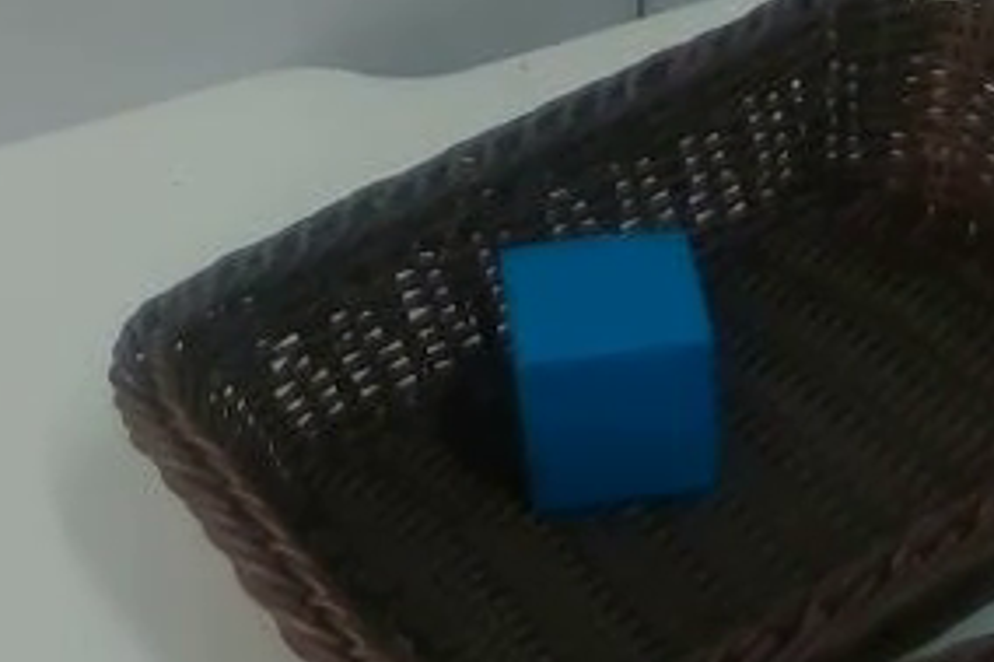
[INFO] required jaw opening for the blue cube at [607, 313]: 4.8 cm
[INFO] the blue cube at [607, 313] estimated length: 6.8 cm
